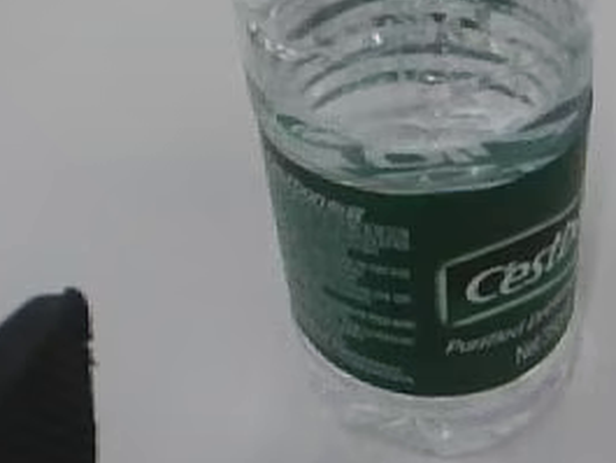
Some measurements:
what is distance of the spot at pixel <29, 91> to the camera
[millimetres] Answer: 340 millimetres
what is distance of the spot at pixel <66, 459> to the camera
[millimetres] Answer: 112 millimetres
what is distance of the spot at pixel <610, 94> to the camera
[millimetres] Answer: 307 millimetres
